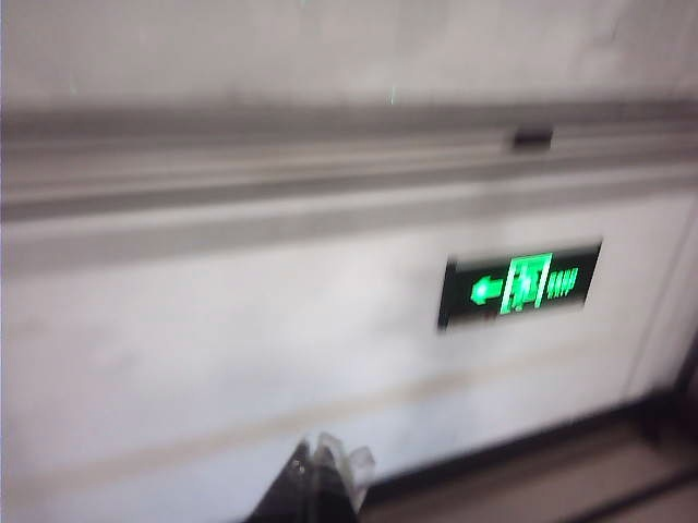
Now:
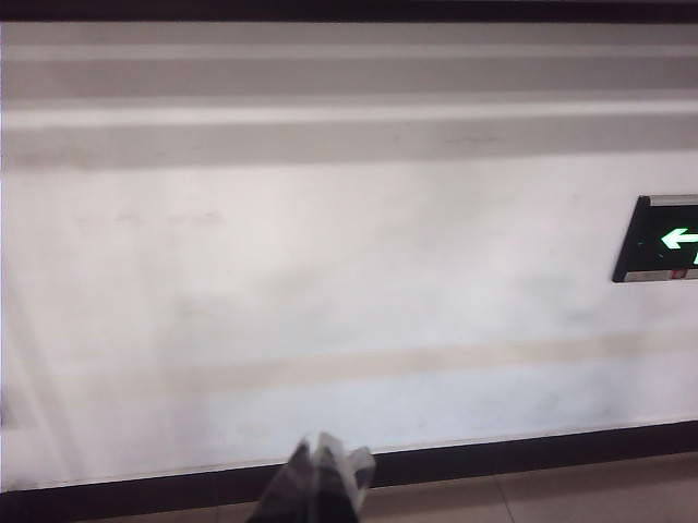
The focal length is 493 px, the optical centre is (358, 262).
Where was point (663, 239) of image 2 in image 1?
[472, 297]
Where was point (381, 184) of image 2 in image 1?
[216, 273]
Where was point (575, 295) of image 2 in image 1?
[408, 347]
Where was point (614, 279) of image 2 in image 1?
[439, 329]
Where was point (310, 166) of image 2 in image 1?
[140, 264]
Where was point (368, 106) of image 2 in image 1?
[193, 206]
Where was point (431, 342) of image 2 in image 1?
[285, 407]
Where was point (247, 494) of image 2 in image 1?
out of view
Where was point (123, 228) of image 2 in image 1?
out of view
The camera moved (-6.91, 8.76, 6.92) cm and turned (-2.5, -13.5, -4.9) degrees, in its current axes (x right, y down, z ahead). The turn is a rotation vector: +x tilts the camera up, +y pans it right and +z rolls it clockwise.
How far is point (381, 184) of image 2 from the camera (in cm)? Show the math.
In image 1: (216, 273)
Lens distortion: small
Corrected for the turn = (216, 273) rotated by (2.5, 13.5, 4.9) degrees = (336, 245)
Disparity in y = 245 - 184 = 61 px
Pixels from centre = 245 - 262 = -17 px
Depth = (focal length · move down - pixels from centre · move ahead) / disparity = (493 · 8.76 - (-17) · 6.92) / 61 = (4318.68 - (-117.64)) / 61 = 4436.32 / 61 = 72.7 cm
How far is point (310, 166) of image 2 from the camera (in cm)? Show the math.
In image 1: (140, 264)
Lens distortion: small
Corrected for the turn = (140, 264) rotated by (2.5, 13.5, 4.9) degrees = (269, 230)
Disparity in y = 230 - 166 = 64 px
Pixels from centre = 230 - 262 = -32 px
Depth = (focal length · move down - pixels from centre · move ahead) / disparity = (493 · 8.76 - (-32) · 6.92) / 64 = (4318.68 - (-221.44)) / 64 = 4540.12 / 64 = 70.9 cm
